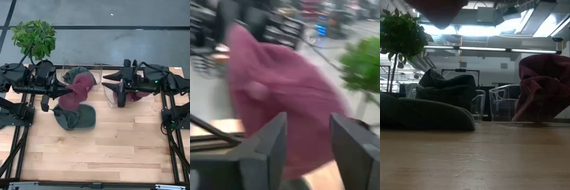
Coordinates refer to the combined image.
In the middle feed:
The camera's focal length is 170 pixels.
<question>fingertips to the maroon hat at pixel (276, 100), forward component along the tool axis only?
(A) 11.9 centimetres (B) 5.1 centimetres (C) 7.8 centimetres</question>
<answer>B</answer>
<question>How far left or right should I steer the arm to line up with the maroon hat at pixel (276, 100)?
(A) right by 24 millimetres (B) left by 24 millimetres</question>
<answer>B</answer>
